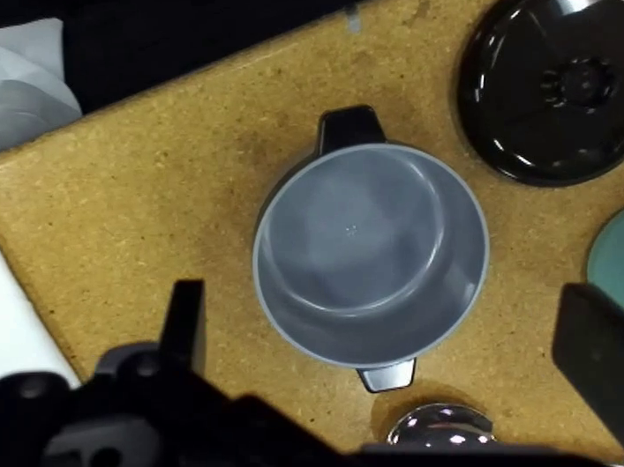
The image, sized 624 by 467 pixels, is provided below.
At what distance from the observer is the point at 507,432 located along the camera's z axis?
46.5 cm

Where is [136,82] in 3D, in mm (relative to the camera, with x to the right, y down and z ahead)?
(-294, -253, 1062)

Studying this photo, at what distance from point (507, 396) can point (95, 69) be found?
0.860 meters

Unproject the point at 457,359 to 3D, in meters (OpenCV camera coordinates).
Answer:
(0.097, 0.084, 0.443)

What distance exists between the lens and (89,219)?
383 millimetres

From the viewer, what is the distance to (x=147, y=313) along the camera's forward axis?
0.405m

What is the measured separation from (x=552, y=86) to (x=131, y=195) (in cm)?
25.1

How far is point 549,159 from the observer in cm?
39.0

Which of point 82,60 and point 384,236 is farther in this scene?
point 82,60

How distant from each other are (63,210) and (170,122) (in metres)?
0.084

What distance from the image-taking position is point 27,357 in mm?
400

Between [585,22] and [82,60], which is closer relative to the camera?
[585,22]

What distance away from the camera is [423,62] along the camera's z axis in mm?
380

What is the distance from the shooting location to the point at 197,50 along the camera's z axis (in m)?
1.059

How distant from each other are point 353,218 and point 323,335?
0.241 ft

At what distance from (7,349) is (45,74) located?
2.366ft

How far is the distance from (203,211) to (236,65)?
3.51 inches

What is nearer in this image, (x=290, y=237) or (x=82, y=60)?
(x=290, y=237)

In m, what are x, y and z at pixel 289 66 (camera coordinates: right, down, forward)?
(-0.014, -0.096, 0.371)

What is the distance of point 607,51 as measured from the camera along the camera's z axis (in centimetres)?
37.4

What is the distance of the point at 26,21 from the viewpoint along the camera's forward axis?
101.5 centimetres
